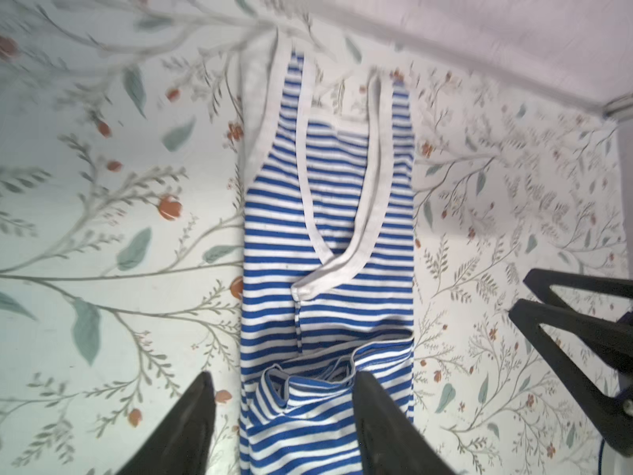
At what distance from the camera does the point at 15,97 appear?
Depth: 13.7 centimeters.
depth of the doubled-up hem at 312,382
Estimated at 17.7 centimeters.
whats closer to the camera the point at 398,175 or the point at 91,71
It looks like the point at 91,71 is nearer.
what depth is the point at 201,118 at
Looks like 18.4 centimeters.
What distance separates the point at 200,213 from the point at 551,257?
Somewhere around 42.8 centimeters.
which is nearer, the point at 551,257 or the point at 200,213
Going with the point at 200,213.
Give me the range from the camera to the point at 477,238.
Somewhere near 31.1 centimeters.
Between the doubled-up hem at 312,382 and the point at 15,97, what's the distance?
Somewhere around 24.3 centimeters.
